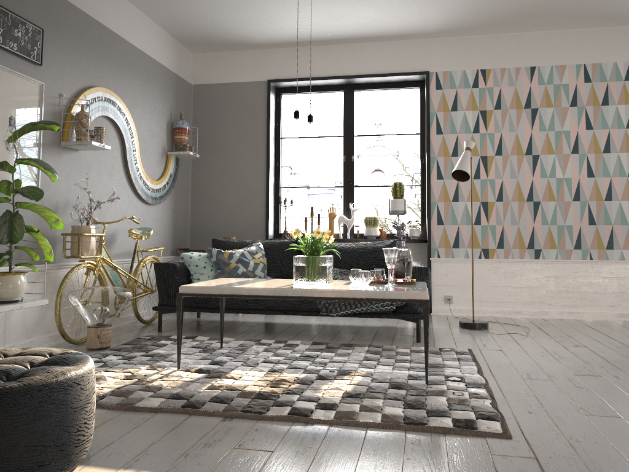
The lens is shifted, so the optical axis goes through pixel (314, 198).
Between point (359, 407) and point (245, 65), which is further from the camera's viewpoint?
point (245, 65)

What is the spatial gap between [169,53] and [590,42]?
4459 millimetres

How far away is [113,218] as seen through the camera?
4.82 metres

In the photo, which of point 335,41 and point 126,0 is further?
point 335,41

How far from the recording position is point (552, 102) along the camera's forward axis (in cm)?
568

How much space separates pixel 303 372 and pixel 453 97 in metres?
3.79

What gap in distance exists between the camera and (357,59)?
20.1 ft

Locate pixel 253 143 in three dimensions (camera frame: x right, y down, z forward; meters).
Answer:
(-0.70, -0.64, 6.29)

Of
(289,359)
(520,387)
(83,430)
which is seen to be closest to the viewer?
(83,430)

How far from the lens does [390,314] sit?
421cm

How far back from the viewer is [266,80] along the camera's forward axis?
632cm

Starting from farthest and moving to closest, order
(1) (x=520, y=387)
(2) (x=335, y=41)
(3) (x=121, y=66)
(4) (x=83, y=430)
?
1. (2) (x=335, y=41)
2. (3) (x=121, y=66)
3. (1) (x=520, y=387)
4. (4) (x=83, y=430)

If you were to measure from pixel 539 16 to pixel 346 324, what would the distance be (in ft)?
11.7

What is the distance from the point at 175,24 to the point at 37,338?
3.36 m

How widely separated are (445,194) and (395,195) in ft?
1.75

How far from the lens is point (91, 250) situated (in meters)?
4.07

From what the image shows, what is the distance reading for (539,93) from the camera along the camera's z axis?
18.8 ft

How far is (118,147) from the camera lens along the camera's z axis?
4.90 m

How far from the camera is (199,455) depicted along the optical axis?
1974mm

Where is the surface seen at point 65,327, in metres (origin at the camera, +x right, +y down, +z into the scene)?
(-1.90, 0.98, 4.15)

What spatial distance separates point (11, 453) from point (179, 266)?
120 inches

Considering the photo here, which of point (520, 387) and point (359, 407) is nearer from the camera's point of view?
point (359, 407)

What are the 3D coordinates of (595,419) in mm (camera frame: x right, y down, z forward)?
(1244, 976, 2406)
